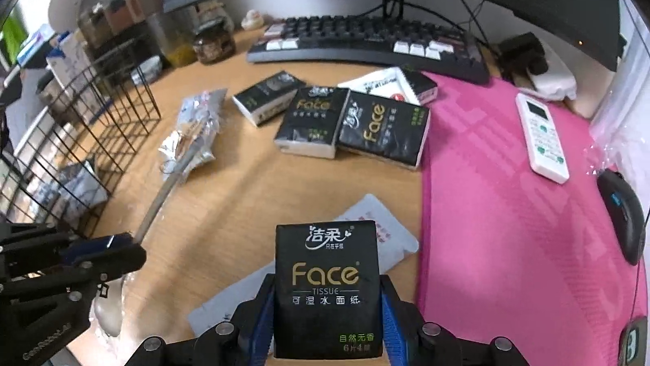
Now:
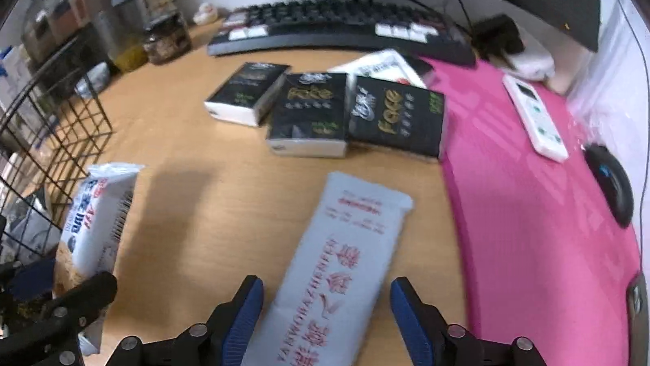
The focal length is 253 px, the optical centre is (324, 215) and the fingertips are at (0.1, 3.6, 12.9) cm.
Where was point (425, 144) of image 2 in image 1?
[404, 153]
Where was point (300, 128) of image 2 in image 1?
[299, 133]
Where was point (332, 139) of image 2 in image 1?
[323, 143]
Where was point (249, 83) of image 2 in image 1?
[265, 91]
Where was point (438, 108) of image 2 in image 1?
[420, 121]
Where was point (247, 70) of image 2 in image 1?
[274, 78]
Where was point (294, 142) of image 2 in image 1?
[293, 143]
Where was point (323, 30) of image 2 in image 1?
[346, 46]
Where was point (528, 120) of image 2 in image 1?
[529, 137]
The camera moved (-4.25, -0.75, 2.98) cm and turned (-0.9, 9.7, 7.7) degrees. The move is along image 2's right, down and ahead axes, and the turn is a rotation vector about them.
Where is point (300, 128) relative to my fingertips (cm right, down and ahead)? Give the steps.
Match in image 1: (299, 133)
Lens distortion: small
Corrected for the turn = (299, 133) rotated by (0.9, -9.7, -7.7) degrees = (243, 133)
Disparity in x = 243 - 300 = -57 px
Pixels from centre = 243 - 324 = -81 px
Depth = (focal length * move right - pixels from centre * move ahead) / disparity = (253 * (-4.25) - (-81) * 2.98) / (-57) = (-1075.25 - (-241.38)) / (-57) = -833.87 / (-57) = 14.6 cm
Right of the camera: about -1.5 cm
Down from the camera: about -5.3 cm
Offset = (right, down, depth) - fingertips = (-1.5, -5.3, 14.6) - (0.1, 3.6, 12.9) = (-1.6, -8.9, 1.7) cm
Is that point where the fingertips would close? no
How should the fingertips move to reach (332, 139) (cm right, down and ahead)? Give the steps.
Match in image 1: (323, 143)
Lens distortion: small
Corrected for the turn = (323, 143) rotated by (0.9, -9.7, -7.7) degrees = (270, 141)
Disparity in x = 270 - 332 = -62 px
Pixels from centre = 270 - 324 = -54 px
Depth = (focal length * move right - pixels from centre * move ahead) / disparity = (253 * (-4.25) - (-54) * 2.98) / (-62) = (-1075.25 - (-160.92)) / (-62) = -914.33 / (-62) = 14.7 cm
Right of the camera: about 0.5 cm
Down from the camera: about -4.6 cm
Offset = (right, down, depth) - fingertips = (0.5, -4.6, 14.7) - (0.1, 3.6, 12.9) = (0.4, -8.2, 1.8) cm
Is that point where the fingertips would close? no
